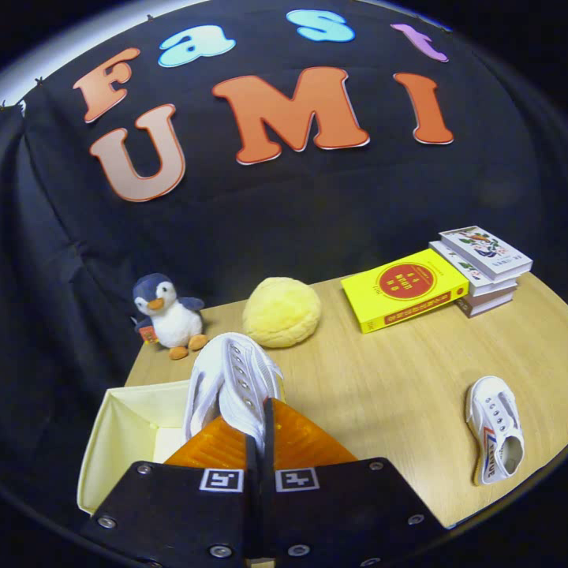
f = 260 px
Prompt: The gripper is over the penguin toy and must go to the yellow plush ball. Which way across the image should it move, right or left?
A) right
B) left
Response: A

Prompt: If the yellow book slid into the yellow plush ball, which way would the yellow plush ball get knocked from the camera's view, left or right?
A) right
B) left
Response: B

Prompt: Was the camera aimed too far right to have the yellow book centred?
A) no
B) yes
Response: A

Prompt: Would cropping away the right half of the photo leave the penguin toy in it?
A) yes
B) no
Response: A

